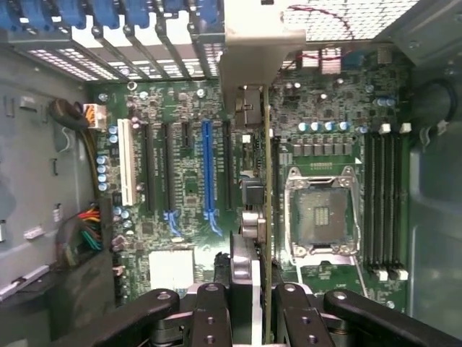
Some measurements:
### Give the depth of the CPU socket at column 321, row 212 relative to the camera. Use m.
about 0.293 meters

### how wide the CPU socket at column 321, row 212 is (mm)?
about 75 millimeters

